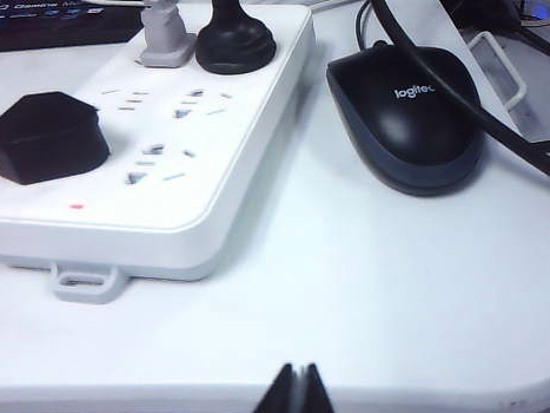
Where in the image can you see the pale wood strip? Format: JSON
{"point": null}
Find a black mouse. Give the pixel, then the depth in centimeters. Format: JSON
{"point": [408, 113], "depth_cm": 21}
